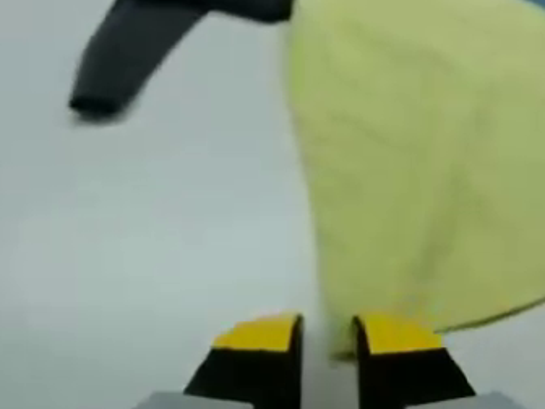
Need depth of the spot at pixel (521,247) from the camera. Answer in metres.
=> 0.140
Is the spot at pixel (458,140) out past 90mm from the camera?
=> Yes
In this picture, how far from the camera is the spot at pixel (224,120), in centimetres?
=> 19.3
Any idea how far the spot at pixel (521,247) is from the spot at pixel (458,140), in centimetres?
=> 7.3
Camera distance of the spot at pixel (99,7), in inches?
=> 11.5
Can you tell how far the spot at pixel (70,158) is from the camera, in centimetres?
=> 18.6
